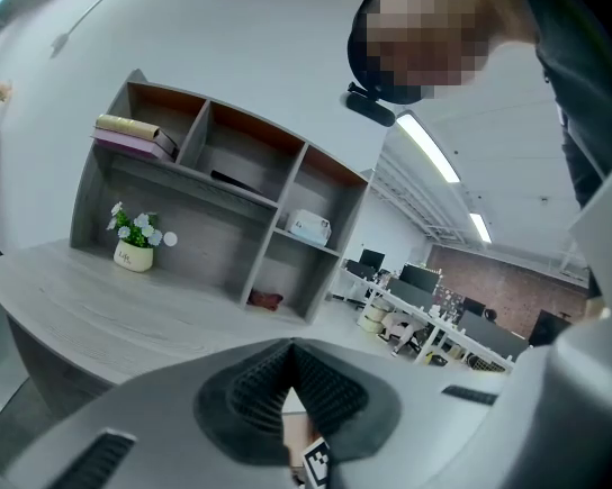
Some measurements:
(1) How far off is point <280, 308> from whoever took this picture?
1: 993 millimeters 2: 585 millimeters
Solution: 2
(2) What depth would a depth sensor at the camera report for point <186, 300>?
1: 1231 millimeters 2: 2251 millimeters 3: 673 millimeters 4: 368 millimeters
Solution: 4
(3) distance from camera to point <422, 333>?
1: 3675 millimeters 2: 2049 millimeters 3: 637 millimeters 4: 1142 millimeters
Solution: 2
(4) From the camera's point of view, which is nearer: point <185, 322> or point <386, 235>?
1: point <386, 235> 2: point <185, 322>
Solution: 2
(5) How much distance separates the camera from point <444, 263>?
1: 15971 millimeters 2: 8089 millimeters 3: 4097 millimeters 4: 2075 millimeters
Solution: 3
(6) Could you check if point <234, 187> is closer to the camera than 890 millimeters?
1: Yes 2: No
Solution: 1
(7) Kindly provide the distance between point <185, 322> and point <280, 308>.
1: 345 millimeters 2: 711 millimeters 3: 168 millimeters
Solution: 1
